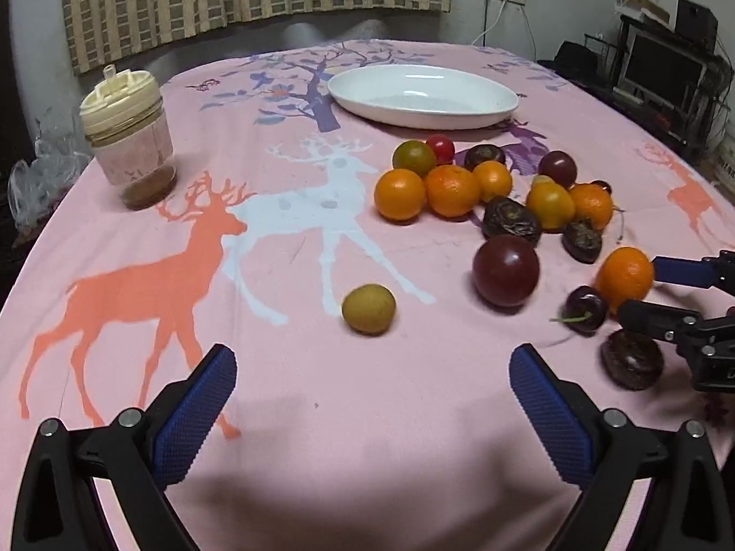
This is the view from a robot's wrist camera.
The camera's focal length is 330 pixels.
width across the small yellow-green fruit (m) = 0.028
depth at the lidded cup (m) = 0.214
